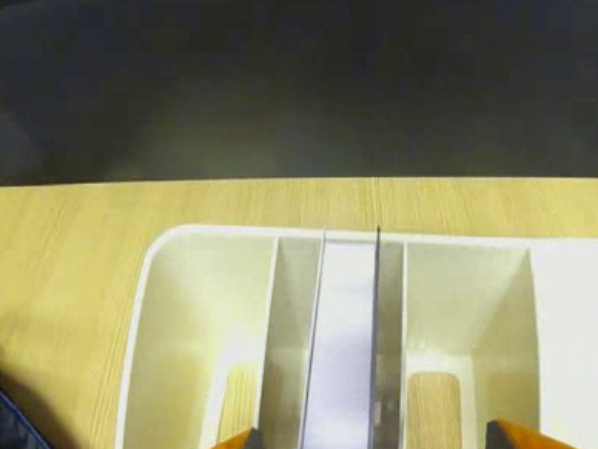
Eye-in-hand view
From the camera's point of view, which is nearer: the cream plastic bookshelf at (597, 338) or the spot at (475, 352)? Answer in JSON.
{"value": "cream plastic bookshelf at (597, 338)"}
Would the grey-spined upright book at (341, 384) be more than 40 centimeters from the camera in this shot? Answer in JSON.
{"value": false}
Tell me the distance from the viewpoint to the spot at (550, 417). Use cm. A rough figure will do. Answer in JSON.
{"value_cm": 24}
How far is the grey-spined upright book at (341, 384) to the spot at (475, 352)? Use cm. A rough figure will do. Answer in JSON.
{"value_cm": 25}
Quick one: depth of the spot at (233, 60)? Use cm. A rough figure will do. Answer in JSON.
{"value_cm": 41}
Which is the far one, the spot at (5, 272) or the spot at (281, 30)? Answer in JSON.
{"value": "spot at (5, 272)"}
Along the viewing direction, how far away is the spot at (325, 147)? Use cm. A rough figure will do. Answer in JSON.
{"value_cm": 54}
